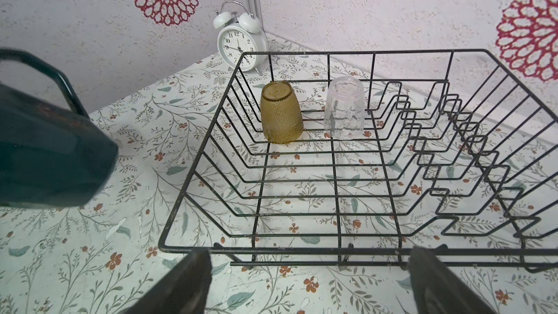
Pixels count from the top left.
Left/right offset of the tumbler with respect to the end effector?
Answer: 49 mm left
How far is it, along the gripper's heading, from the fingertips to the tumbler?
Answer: 281 mm
